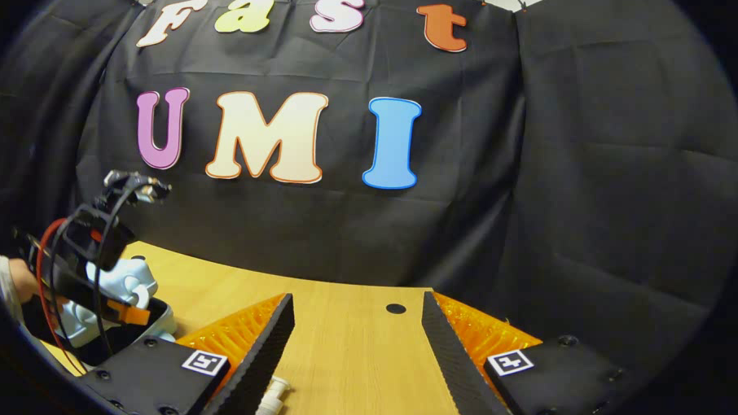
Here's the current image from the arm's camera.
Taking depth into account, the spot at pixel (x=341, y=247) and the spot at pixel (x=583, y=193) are 0.781 metres apart.
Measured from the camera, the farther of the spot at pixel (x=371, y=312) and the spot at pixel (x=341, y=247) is the spot at pixel (x=341, y=247).
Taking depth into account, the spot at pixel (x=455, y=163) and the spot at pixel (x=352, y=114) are 0.379 metres apart.
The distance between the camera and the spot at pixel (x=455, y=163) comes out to 0.812 metres.
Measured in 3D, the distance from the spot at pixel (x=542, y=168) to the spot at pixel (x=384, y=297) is 0.701 metres.
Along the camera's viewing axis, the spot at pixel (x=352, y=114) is 0.760 metres out.
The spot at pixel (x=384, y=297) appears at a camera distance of 0.723 metres.
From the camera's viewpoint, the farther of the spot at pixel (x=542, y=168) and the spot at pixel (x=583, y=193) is the spot at pixel (x=542, y=168).
